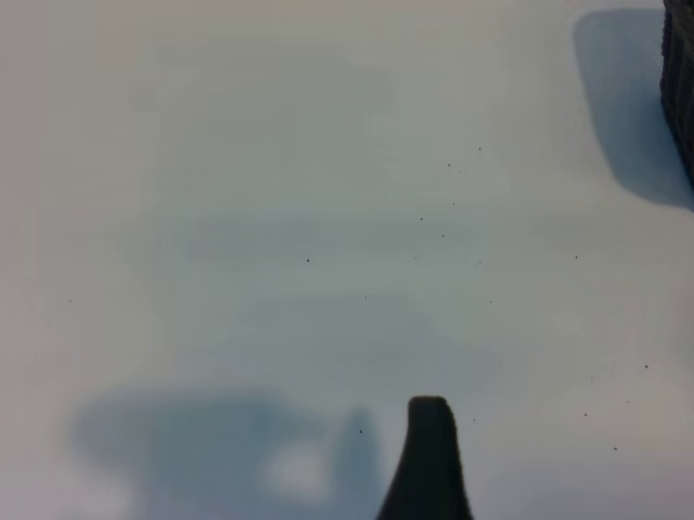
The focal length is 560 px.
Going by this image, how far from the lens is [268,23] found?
47.9 centimetres

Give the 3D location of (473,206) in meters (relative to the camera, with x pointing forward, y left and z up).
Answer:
(0.381, -0.081, 0.027)

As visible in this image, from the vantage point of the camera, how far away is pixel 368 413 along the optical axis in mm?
307

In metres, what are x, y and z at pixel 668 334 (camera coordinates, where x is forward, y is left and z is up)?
(0.334, -0.186, -0.053)

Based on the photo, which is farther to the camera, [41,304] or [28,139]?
[28,139]

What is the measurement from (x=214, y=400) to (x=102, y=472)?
0.064 meters

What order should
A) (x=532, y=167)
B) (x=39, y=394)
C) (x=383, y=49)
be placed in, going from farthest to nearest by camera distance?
(x=383, y=49) > (x=532, y=167) > (x=39, y=394)

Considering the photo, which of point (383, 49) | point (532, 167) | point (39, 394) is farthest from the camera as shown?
point (383, 49)

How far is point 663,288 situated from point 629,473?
119mm

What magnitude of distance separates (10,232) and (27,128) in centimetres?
9.2

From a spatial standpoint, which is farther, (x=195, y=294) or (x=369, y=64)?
(x=369, y=64)

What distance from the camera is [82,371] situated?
319 millimetres

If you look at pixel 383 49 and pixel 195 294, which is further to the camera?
pixel 383 49

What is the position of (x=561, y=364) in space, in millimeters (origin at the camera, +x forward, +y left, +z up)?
(323, -119, -68)

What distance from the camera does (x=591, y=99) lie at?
0.435 m

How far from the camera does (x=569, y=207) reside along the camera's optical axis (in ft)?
1.251

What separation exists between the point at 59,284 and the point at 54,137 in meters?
0.126

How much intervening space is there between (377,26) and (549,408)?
33.5cm

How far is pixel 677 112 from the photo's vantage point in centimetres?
39.6

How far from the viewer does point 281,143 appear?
0.409 meters

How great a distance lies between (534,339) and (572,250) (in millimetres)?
70

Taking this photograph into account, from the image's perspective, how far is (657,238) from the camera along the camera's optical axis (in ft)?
1.211

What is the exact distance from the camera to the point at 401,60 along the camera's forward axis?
0.457m
